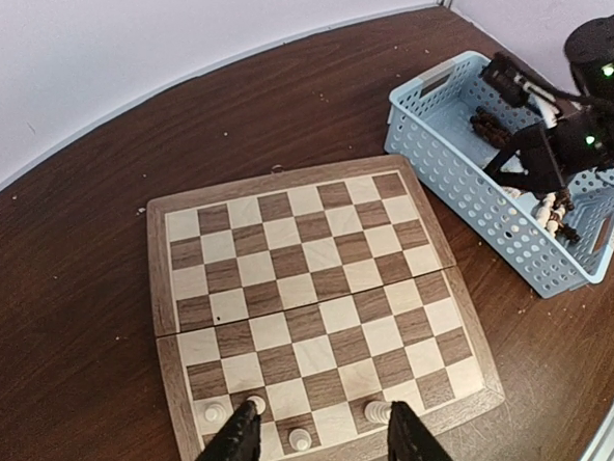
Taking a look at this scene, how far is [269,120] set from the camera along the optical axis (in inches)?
16.93

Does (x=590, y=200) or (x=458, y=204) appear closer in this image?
(x=458, y=204)

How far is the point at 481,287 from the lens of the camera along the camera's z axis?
0.338m

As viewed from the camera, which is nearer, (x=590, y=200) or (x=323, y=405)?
(x=323, y=405)

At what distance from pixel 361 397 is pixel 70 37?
51.1 centimetres

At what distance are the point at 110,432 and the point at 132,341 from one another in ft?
0.303

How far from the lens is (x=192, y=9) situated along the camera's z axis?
15.94 inches

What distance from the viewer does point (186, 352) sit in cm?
27.1

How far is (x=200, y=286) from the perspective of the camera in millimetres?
299

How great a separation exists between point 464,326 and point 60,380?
1.304 ft

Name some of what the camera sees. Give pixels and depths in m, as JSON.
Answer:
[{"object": "basket", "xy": [447, 174], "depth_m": 0.348}, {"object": "board", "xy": [312, 289], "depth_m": 0.303}]

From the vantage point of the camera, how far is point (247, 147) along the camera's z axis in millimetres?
407

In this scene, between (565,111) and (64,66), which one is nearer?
(64,66)

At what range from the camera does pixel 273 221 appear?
0.334 metres

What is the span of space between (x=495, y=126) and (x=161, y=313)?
0.486 meters

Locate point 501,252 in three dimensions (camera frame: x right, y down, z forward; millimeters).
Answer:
(217, 24, 348)

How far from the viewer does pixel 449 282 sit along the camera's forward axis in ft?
1.023

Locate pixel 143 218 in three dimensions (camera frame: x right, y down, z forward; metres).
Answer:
(-0.179, -0.014, 0.356)
